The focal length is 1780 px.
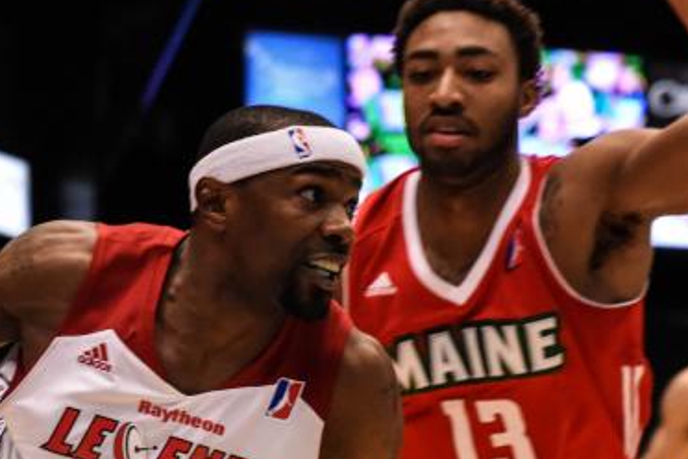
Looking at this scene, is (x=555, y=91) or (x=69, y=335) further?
(x=555, y=91)

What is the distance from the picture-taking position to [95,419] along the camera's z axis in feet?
11.8

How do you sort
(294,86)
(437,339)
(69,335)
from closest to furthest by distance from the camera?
(69,335), (437,339), (294,86)

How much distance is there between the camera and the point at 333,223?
3.66 metres

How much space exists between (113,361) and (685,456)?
4.24 metres

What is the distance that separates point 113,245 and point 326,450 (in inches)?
25.0

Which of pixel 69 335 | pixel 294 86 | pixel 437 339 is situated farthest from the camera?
pixel 294 86

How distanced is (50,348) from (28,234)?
274mm

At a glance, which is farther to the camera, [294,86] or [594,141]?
[294,86]

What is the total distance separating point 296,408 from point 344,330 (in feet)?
0.69

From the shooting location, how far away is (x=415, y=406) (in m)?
4.36

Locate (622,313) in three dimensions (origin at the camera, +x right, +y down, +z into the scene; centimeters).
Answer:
(67, 20, 432)

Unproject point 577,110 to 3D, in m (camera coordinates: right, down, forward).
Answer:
(2.78, -1.42, 21.30)

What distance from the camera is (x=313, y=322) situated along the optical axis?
3791mm

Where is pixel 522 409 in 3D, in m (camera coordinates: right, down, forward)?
(0.43, 0.43, 4.29)

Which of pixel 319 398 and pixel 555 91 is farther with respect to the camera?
pixel 555 91

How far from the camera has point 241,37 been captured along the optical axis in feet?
75.6

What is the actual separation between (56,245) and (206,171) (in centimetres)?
35

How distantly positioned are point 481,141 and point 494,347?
50 centimetres

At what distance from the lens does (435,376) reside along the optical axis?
430cm

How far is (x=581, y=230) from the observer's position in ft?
14.0

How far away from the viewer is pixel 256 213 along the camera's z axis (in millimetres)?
3713

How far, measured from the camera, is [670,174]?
4.09 metres
